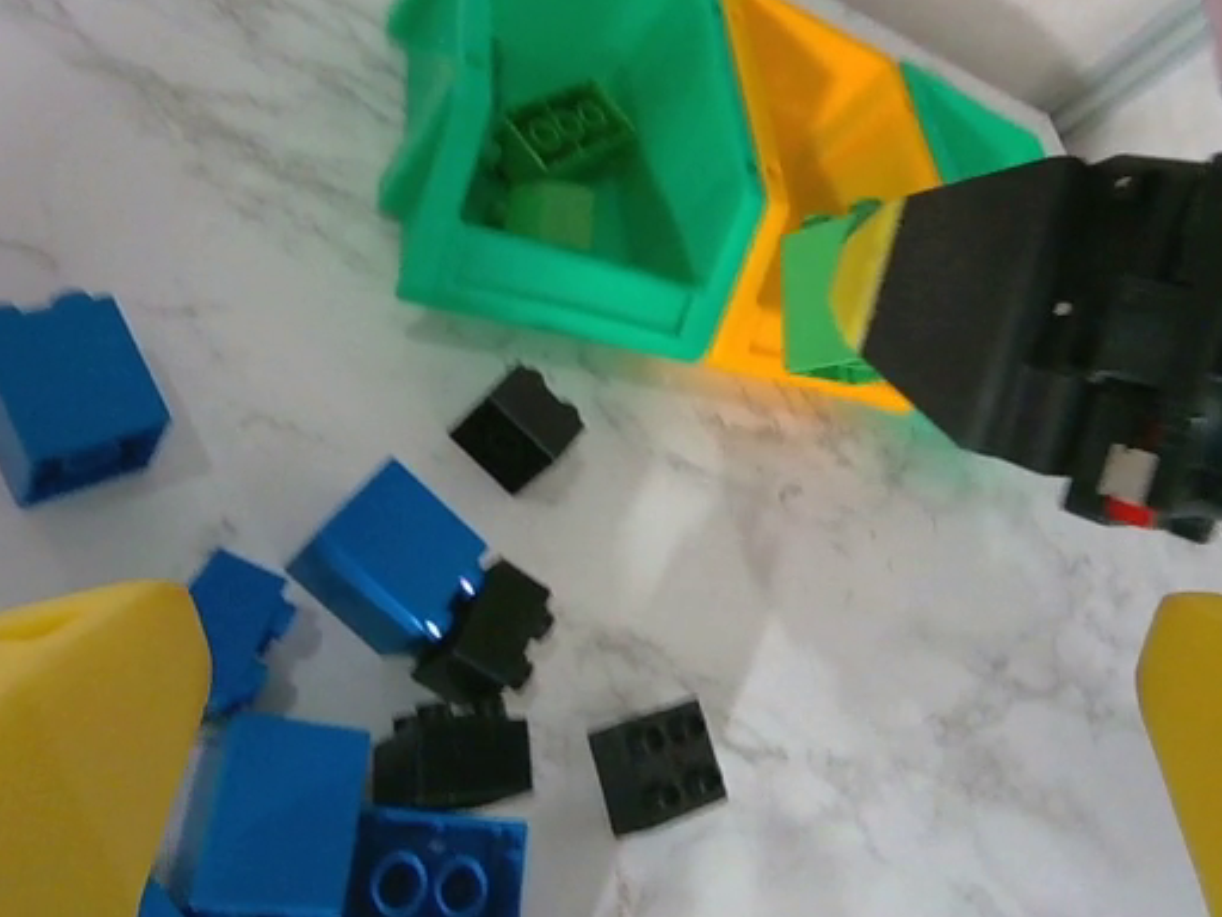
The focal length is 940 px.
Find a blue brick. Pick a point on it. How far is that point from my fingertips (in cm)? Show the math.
Where the fingertips would meet: pixel (672, 636), depth ~ 9.5 cm
Blue brick: pixel (58, 383), depth ~ 22.0 cm
Ahead = object depth - fingertip depth = 22.0 - 9.5 = 12.5 cm
Right of the fingertips ~ -14.5 cm
Down from the fingertips ~ -2.1 cm
Total distance = sqrt(ahead**2 + right**2 + down**2) = sqrt(12.5**2 + (-14.5)**2 + (-2.1)**2) = 19.3 cm
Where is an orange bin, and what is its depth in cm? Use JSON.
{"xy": [838, 134], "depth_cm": 48.8}
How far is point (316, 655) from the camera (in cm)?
25.5
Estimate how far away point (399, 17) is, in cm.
37.4
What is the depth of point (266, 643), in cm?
22.8
